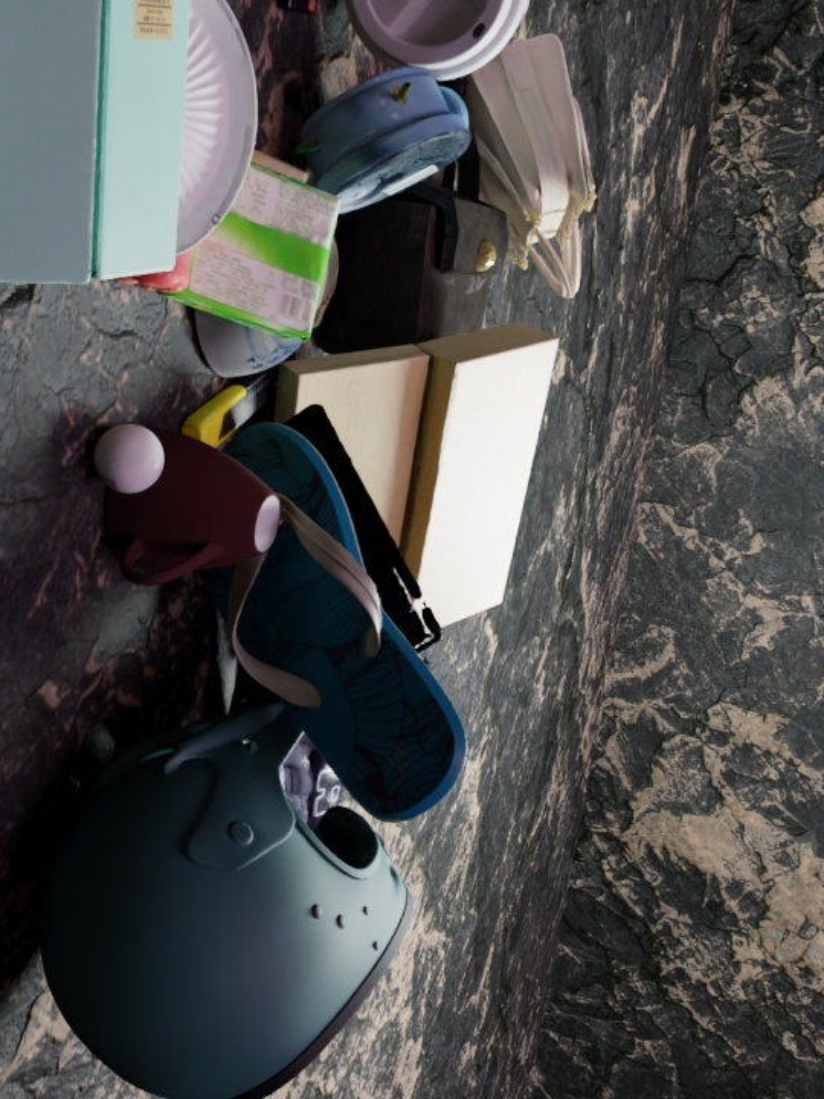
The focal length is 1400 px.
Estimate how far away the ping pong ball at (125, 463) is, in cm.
81.2
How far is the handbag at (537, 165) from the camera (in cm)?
122.2
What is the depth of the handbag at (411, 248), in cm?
115.0
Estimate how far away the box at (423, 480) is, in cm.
110.3
